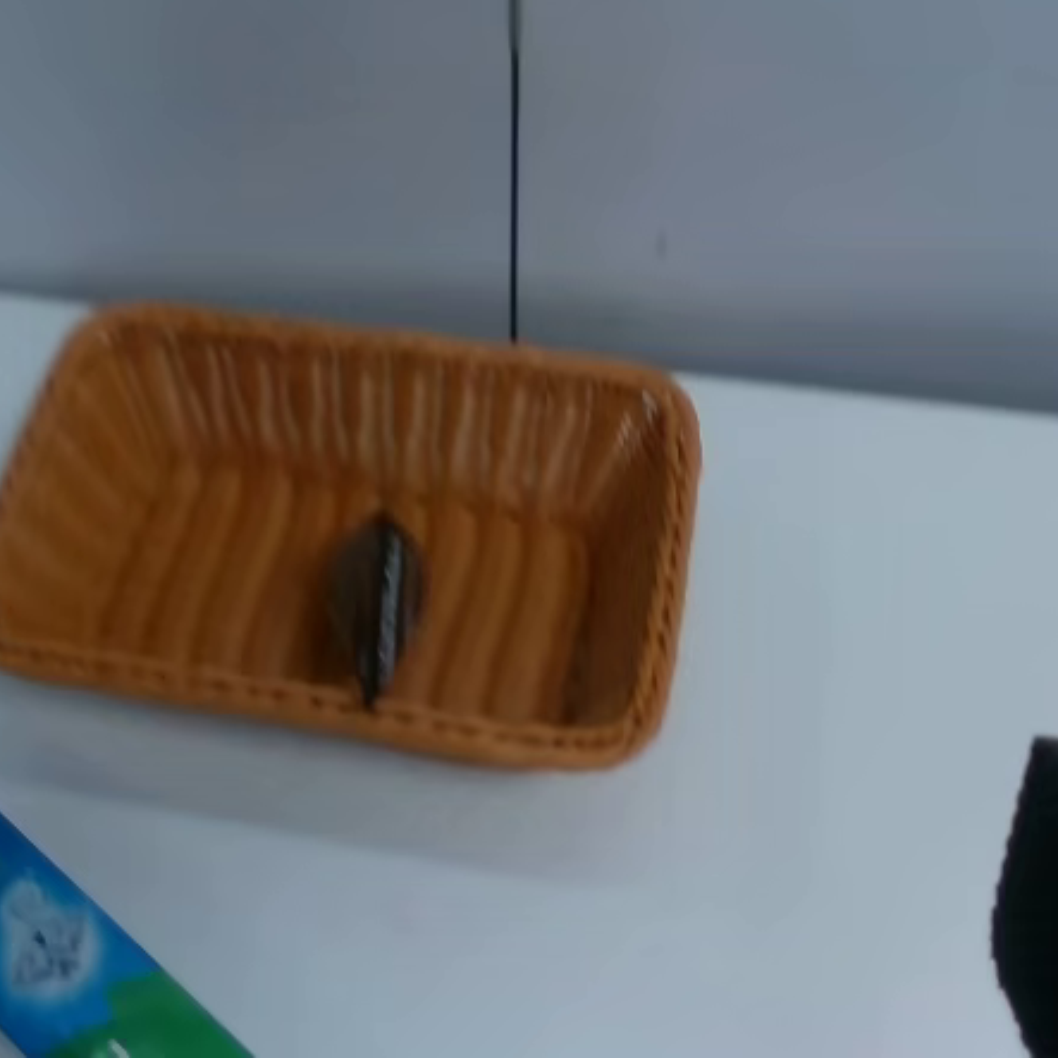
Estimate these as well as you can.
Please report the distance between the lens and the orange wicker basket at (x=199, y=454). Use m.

0.724 metres.

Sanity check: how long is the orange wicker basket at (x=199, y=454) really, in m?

0.297 metres.

